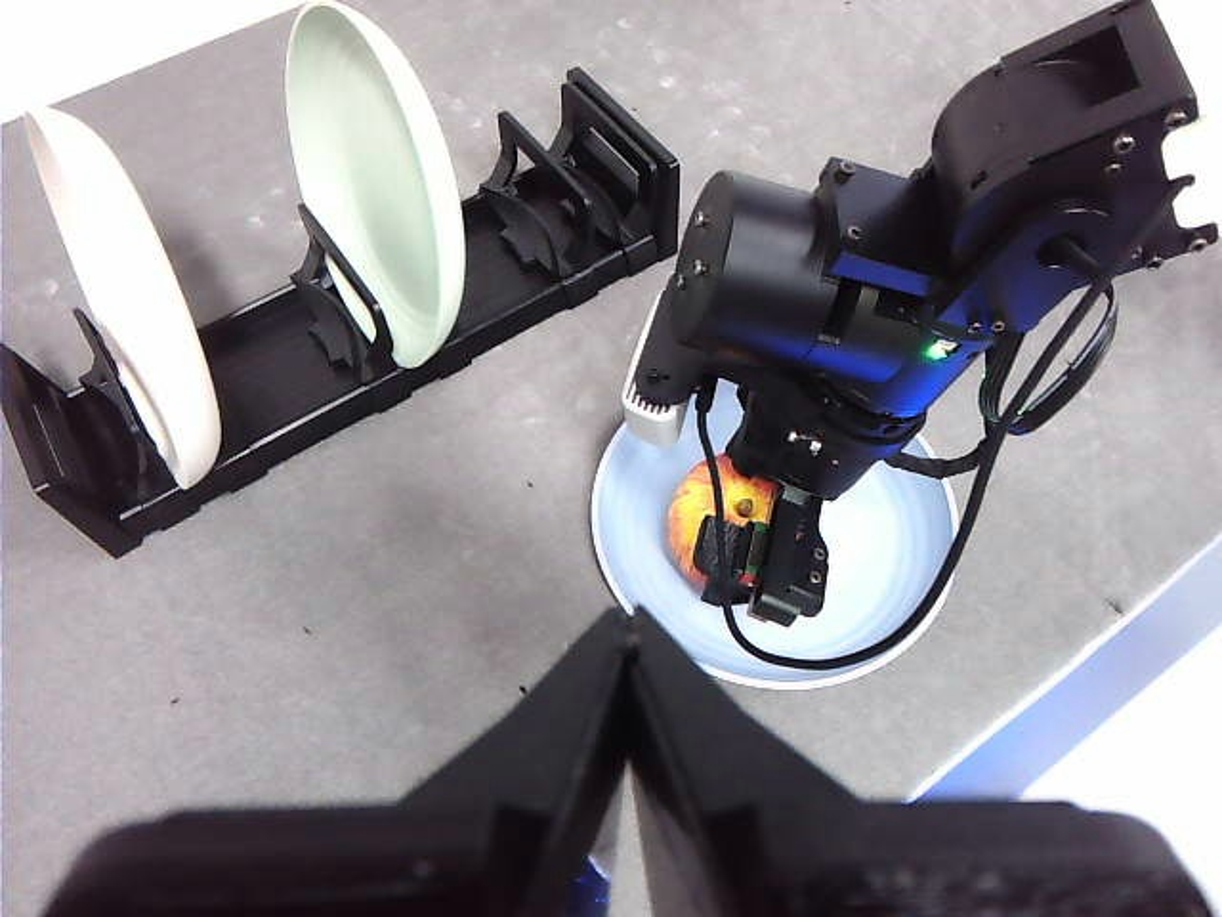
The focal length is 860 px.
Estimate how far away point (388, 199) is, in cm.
51.6
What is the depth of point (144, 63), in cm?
73.6
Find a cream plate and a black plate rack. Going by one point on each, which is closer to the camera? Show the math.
Cream plate: at (115, 289), depth: about 36.8 cm
Black plate rack: at (478, 304), depth: about 58.1 cm
Comparison: 36.8 < 58.1
Answer: cream plate
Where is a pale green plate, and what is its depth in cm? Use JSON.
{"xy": [375, 170], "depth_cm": 51.7}
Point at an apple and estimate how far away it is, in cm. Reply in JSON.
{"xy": [694, 520], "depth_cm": 45.8}
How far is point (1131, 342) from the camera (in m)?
0.551
